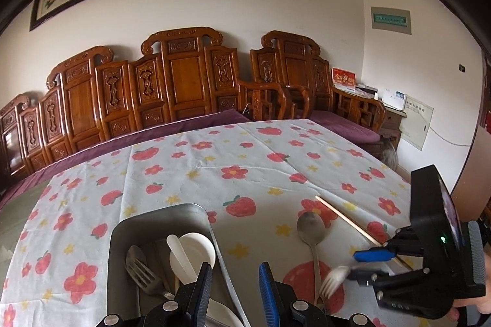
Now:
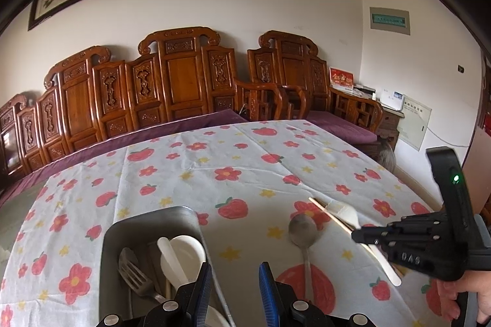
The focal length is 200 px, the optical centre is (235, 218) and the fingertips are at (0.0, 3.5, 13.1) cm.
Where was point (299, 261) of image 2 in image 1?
[308, 258]
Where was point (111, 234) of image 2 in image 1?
[118, 232]
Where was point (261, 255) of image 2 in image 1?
[269, 252]
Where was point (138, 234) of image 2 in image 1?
[146, 232]
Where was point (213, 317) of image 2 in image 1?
[223, 315]
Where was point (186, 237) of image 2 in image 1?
[195, 234]
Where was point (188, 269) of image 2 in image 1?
[197, 266]
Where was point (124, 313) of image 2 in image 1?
[130, 311]
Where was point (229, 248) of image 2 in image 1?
[239, 246]
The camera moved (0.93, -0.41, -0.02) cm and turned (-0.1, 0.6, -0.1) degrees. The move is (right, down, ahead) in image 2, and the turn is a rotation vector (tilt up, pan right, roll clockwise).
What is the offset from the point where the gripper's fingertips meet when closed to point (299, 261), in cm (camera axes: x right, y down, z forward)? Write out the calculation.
In image 1: (308, 258)
Lens distortion: small
Corrected for the turn = (308, 258) rotated by (0.1, -0.6, 0.1) degrees = (306, 258)
Disparity in x = 306 - 299 = 7 px, too small to triangulate
Estimated depth ≈ 24.9 cm
Right of the camera ≈ 8.4 cm
Down from the camera ≈ 5.6 cm
Offset = (right, down, depth) - fingertips = (8.4, 5.6, 24.9) - (0.0, 3.5, 13.1) = (8.4, 2.1, 11.8) cm
Between the fingers? no
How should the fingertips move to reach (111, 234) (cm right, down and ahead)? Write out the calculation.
In image 1: (118, 232)
Lens distortion: too large to triangulate
Estimated depth ≈ 21.7 cm
Right of the camera ≈ -15.7 cm
Down from the camera ≈ 2.0 cm
Offset = (right, down, depth) - fingertips = (-15.7, 2.0, 21.7) - (0.0, 3.5, 13.1) = (-15.7, -1.5, 8.6) cm
Between the fingers? no
